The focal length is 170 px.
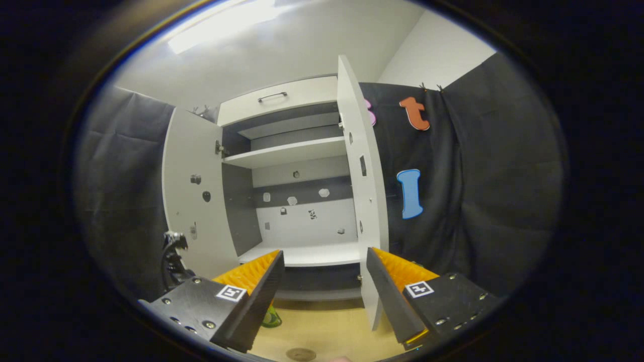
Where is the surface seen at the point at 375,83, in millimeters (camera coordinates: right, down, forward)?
(345, -763, 826)

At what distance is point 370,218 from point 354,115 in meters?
0.224

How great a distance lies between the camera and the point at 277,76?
1.623 metres

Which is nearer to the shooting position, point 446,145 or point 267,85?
point 267,85

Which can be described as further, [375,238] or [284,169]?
[284,169]

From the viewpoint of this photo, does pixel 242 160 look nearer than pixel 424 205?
Yes

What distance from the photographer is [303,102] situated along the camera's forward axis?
1.647 feet

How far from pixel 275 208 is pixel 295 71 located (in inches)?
78.46

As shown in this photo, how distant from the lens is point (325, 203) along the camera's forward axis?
2.557ft

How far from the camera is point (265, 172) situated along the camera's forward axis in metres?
0.800

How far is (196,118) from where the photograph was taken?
36.3cm

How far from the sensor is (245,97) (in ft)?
1.715

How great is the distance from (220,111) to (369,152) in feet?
2.179

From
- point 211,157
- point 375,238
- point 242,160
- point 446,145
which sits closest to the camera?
point 375,238

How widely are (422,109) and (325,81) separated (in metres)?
0.720

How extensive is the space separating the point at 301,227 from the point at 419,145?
85.4cm

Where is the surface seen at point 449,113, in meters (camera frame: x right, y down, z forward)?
(0.891, -0.567, 0.764)

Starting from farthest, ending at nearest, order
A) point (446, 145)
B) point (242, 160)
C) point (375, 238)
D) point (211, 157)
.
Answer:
point (446, 145)
point (242, 160)
point (211, 157)
point (375, 238)

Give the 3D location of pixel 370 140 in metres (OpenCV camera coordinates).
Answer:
(0.072, -0.077, 0.232)

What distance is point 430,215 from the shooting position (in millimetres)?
813

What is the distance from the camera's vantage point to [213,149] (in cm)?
47.4

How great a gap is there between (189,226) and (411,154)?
1067 millimetres

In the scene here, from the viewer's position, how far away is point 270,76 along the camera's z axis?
158.6cm
